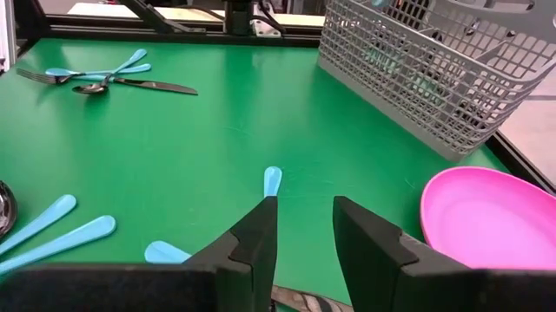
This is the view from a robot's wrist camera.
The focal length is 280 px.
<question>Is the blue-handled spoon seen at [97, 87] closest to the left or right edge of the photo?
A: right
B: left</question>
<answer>B</answer>
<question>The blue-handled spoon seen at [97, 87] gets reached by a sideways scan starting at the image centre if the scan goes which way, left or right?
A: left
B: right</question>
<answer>A</answer>
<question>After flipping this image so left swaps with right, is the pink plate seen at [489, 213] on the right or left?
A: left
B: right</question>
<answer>A</answer>
